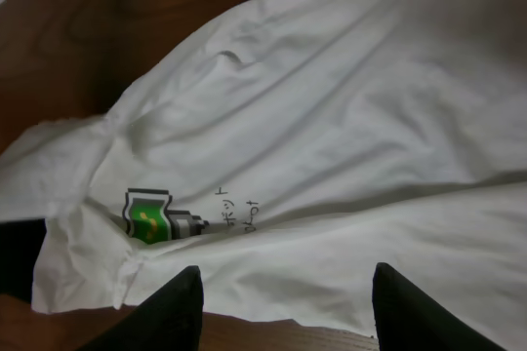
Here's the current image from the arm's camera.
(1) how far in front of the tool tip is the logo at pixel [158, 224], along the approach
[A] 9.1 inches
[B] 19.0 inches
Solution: A
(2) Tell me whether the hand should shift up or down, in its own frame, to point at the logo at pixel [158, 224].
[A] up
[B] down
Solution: B
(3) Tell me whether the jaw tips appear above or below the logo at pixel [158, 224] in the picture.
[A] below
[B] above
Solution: A
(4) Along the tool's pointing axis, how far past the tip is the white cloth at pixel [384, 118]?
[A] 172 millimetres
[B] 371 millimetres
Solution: A
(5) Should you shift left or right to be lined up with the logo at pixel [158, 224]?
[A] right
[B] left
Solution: B
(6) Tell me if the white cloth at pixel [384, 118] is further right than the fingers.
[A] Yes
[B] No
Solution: A
